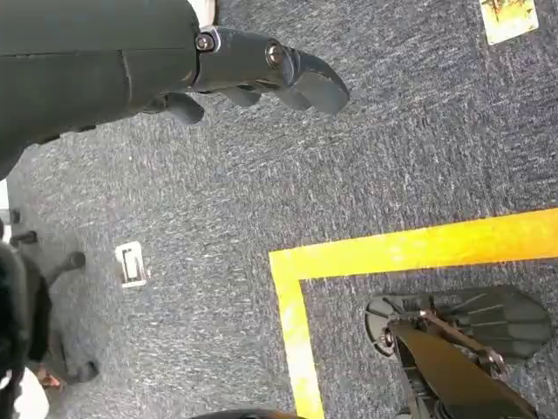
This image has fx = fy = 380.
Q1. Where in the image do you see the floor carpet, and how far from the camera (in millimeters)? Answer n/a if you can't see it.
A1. [418, 131], 584 millimetres

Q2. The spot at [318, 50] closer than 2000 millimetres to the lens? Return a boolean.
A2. true

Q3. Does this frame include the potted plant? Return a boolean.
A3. false

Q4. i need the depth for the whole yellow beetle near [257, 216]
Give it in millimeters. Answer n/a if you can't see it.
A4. n/a

